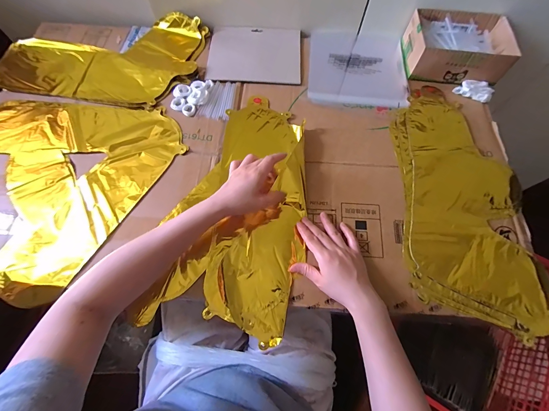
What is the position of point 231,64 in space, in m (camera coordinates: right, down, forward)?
(-0.091, -0.299, 0.571)

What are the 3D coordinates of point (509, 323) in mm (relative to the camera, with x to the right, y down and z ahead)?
(345, 174, 396)

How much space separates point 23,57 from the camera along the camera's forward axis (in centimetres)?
59.2

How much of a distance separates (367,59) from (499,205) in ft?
1.28

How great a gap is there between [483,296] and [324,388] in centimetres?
33.5

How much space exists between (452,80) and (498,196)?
26.1 centimetres

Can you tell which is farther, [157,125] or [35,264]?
[157,125]

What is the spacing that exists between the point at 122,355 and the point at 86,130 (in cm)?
74.2

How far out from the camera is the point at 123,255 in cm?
34.4

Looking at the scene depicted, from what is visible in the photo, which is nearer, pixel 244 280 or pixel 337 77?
pixel 244 280

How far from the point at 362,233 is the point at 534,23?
23.50 inches

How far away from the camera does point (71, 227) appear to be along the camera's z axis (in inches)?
17.38

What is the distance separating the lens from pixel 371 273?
419 millimetres

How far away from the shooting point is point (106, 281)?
0.33 m

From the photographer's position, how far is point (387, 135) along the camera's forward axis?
50.5cm

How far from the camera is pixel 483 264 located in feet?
1.38

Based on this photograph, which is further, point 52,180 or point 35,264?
point 52,180

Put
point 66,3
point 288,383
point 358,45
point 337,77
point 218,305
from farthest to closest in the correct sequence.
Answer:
point 66,3
point 358,45
point 337,77
point 288,383
point 218,305

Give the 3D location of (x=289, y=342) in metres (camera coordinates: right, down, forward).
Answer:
(0.029, 0.271, 0.530)

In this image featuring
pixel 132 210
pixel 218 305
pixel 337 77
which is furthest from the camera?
pixel 337 77

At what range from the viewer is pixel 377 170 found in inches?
18.92

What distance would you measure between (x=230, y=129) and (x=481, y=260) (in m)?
0.47

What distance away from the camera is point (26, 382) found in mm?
239
